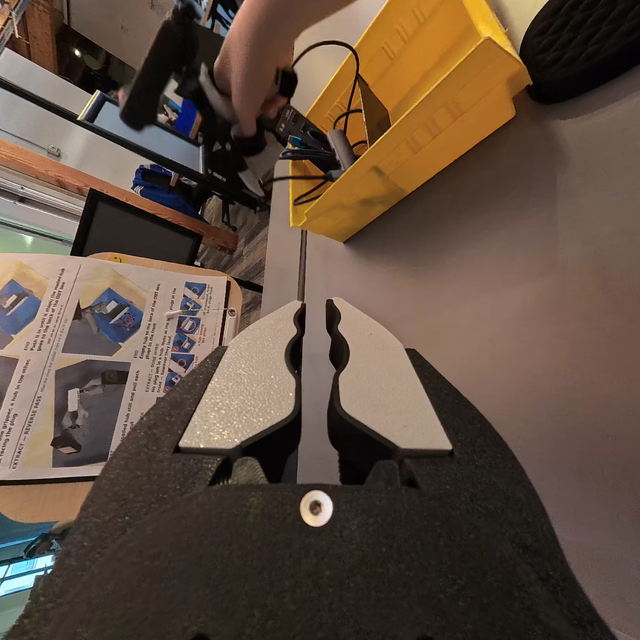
If I'm looking through this camera, how far away is point (x=564, y=307)?
A. 0.222 meters B. 0.137 meters
A
If I'm looking through this camera, how far away is point (x=182, y=325)?
A. 0.402 meters B. 0.080 meters C. 0.137 meters D. 0.234 meters
A
If I'm looking through this camera, how far away is point (x=177, y=194)?
A. 4.552 meters B. 6.936 meters C. 2.987 meters D. 1.960 meters
C
If I'm looking through this camera, how far away is point (x=3, y=107)?
A. 2.289 meters B. 3.578 meters
B
If I'm looking through this camera, how far away is point (x=442, y=173)?
A. 0.718 meters B. 1.495 meters C. 0.165 meters D. 0.345 meters
D
If I'm looking through this camera, how far away is point (x=435, y=241)?
A. 0.168 meters B. 0.085 meters C. 0.328 meters
C
What distance separates point (x=177, y=194) from point (x=3, y=107)?
A. 13.111 meters B. 8.074 meters C. 4.972 meters D. 3.061 meters
D
Taking depth into account, what's the distance between point (x=182, y=325) and point (x=442, y=173)?
A. 0.674 meters B. 0.417 meters
B
